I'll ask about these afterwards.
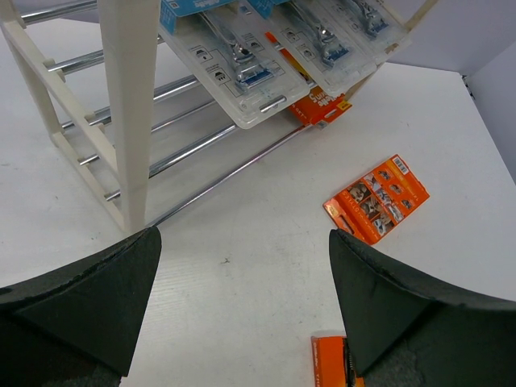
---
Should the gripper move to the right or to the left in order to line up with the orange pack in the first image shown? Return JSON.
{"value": "right"}
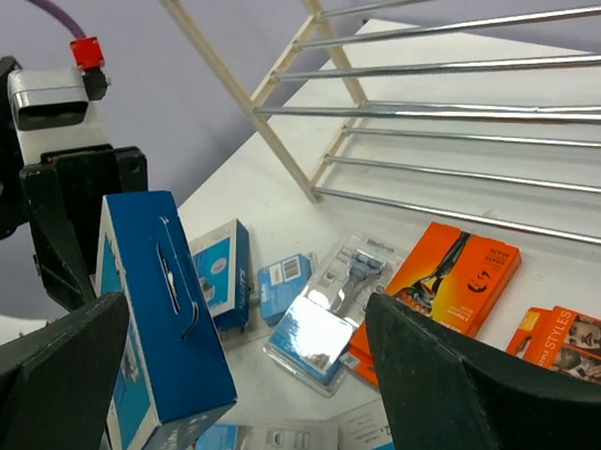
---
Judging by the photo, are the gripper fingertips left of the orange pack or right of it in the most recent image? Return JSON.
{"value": "left"}
